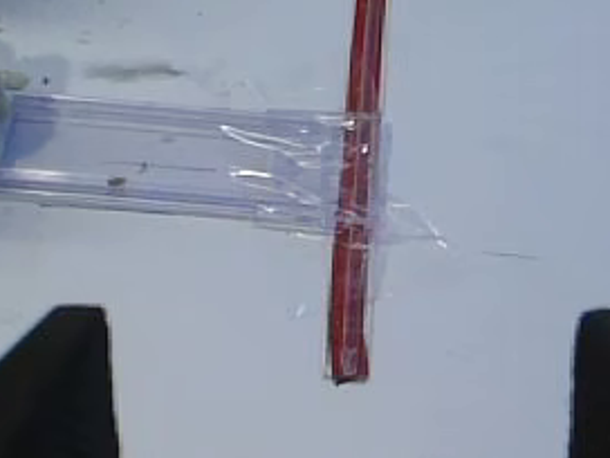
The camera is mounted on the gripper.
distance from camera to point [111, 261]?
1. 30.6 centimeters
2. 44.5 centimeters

1

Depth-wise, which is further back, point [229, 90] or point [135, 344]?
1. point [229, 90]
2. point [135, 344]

1

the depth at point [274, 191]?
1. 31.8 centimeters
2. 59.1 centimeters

1

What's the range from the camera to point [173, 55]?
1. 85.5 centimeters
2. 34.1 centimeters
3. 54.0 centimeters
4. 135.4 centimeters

2

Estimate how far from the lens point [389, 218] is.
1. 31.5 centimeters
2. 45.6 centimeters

1

